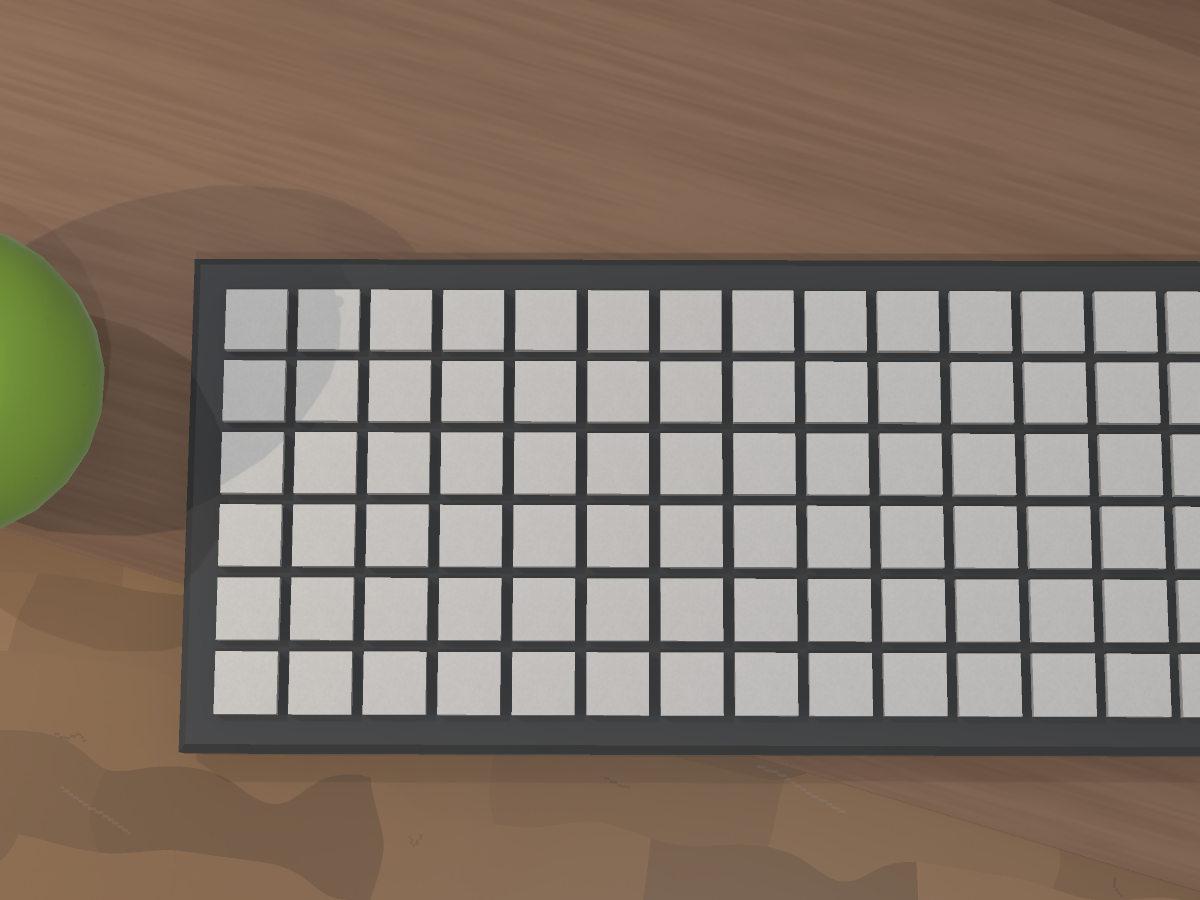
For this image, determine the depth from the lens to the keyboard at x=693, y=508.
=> 595 mm
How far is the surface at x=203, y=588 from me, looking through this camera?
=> 595 mm
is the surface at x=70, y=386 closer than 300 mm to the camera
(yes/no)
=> no
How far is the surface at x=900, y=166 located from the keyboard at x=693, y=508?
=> 114 mm
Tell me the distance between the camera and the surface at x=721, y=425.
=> 601 mm
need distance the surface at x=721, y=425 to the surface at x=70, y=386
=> 166 mm
